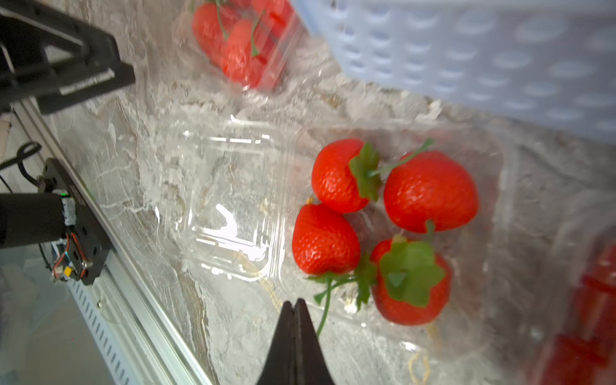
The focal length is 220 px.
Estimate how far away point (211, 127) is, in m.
0.201
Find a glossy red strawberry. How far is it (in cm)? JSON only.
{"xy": [326, 242], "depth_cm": 12.2}
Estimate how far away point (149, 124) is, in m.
0.241
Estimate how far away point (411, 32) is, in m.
0.073
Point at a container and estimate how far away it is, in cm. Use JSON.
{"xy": [277, 29], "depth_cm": 13.5}
